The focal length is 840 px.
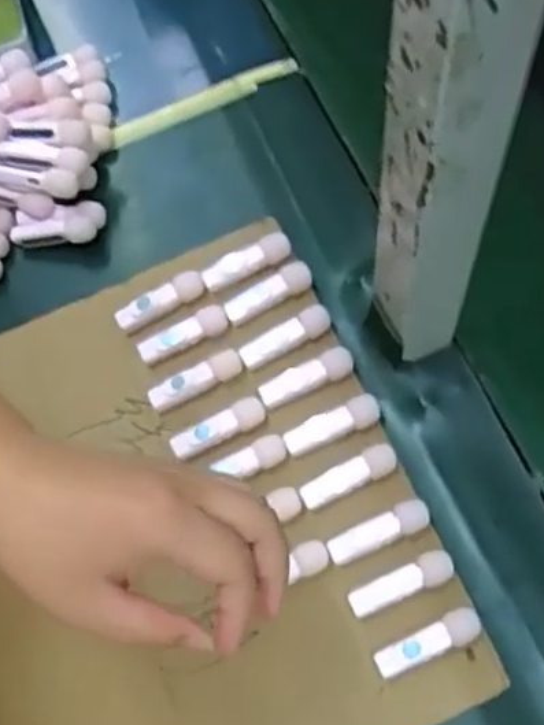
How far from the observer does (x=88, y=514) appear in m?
0.334

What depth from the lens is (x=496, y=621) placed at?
49.4 centimetres

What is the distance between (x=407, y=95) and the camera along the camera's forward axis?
34.1 cm

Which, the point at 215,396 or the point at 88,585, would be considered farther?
the point at 215,396

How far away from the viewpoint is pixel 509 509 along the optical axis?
520 millimetres

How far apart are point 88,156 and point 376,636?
382mm

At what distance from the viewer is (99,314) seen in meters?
0.596

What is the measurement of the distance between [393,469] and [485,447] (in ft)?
0.209

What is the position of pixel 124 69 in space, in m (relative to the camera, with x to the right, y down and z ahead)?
(-0.126, -0.250, 0.722)

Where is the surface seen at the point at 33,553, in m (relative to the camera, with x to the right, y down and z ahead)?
(-0.095, 0.076, 0.338)

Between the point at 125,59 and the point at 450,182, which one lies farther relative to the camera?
the point at 125,59

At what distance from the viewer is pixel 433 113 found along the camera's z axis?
32.3cm

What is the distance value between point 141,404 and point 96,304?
87mm

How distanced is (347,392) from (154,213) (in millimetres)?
210

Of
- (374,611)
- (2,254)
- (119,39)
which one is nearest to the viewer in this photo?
(374,611)

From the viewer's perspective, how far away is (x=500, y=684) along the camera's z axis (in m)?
0.477

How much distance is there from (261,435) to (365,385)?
2.96 inches

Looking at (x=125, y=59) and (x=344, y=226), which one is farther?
(x=125, y=59)

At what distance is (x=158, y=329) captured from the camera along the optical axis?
1.887ft

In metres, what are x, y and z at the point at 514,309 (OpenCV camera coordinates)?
(0.165, -0.036, 0.560)

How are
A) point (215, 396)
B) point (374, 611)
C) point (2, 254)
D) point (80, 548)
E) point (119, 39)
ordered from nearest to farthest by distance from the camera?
point (80, 548)
point (374, 611)
point (215, 396)
point (2, 254)
point (119, 39)

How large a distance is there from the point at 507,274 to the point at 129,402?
27.0 cm

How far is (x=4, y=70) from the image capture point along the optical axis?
2.055ft
